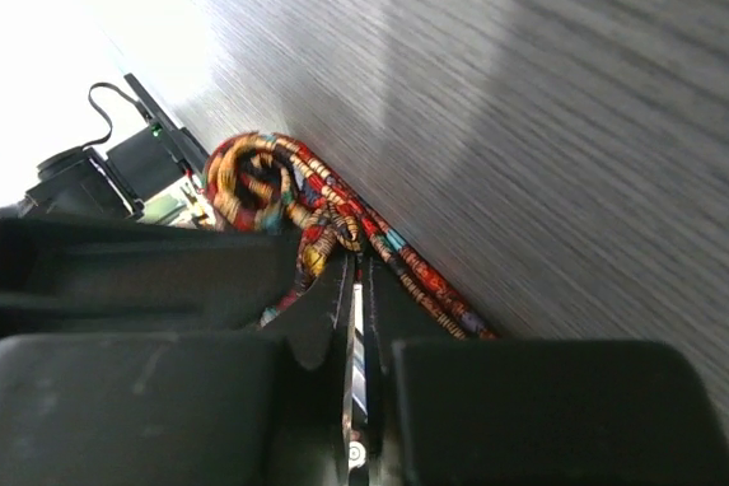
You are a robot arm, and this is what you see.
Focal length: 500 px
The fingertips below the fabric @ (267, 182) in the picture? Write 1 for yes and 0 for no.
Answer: 1
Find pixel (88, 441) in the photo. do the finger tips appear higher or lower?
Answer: higher
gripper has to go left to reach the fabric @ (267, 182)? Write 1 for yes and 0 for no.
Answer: 1
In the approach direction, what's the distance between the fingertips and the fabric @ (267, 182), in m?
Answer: 0.018
